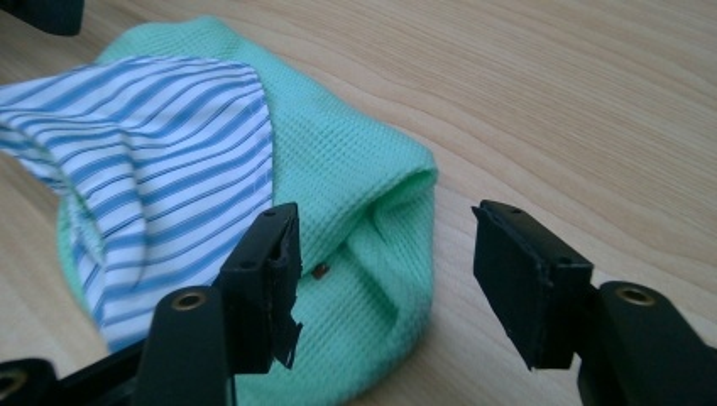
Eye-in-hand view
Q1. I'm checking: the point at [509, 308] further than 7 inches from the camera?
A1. No.

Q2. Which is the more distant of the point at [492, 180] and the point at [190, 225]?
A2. point at [492, 180]

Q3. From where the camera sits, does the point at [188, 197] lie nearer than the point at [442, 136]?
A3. Yes.

